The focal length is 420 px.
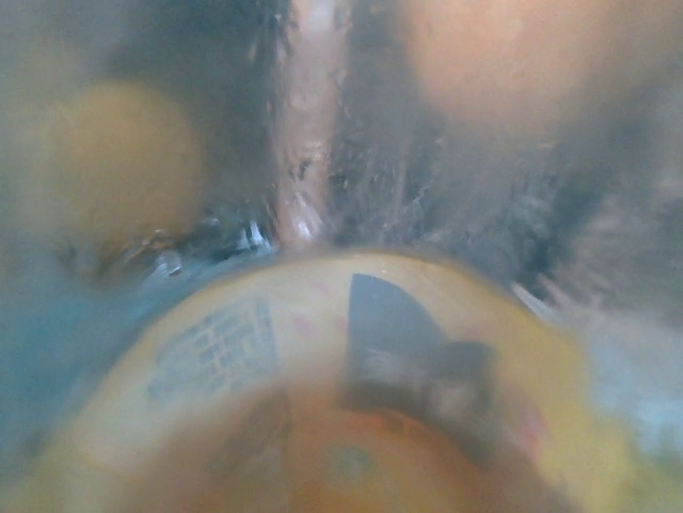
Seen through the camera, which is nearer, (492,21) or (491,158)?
(492,21)

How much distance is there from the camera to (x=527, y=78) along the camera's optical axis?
0.338 metres

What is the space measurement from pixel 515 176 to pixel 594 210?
3.71 inches

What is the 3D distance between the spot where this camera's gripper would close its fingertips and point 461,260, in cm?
37.6

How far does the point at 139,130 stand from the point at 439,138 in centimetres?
25.5

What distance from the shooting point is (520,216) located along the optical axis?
1.364 ft

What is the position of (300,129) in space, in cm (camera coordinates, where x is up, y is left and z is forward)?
(10.9, 3.3, 35.7)

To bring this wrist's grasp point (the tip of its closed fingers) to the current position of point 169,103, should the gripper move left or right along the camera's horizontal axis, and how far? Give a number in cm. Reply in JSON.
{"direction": "left", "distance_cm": 13.9}

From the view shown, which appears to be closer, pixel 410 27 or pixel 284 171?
pixel 410 27

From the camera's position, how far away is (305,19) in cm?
30.7

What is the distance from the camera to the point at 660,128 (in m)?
0.366

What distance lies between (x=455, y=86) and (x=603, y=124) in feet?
0.457

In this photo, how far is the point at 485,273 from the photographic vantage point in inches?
17.62

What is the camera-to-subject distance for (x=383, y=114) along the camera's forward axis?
0.352 meters

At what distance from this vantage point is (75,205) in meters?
0.392

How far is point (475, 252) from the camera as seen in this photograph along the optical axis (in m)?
0.439

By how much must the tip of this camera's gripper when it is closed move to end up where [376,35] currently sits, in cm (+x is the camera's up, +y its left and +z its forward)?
(20.2, -2.6, 22.2)

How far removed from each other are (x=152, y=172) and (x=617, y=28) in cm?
39.6

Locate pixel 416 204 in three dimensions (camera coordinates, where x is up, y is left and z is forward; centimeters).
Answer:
(5.2, -7.4, 40.6)

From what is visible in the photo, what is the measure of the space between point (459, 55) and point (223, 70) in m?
0.183

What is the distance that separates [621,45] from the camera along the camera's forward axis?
1.067 ft

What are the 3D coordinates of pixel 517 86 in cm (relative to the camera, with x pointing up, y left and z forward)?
(14.1, -14.5, 34.1)

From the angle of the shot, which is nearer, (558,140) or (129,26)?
(129,26)

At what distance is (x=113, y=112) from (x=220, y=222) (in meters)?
0.128
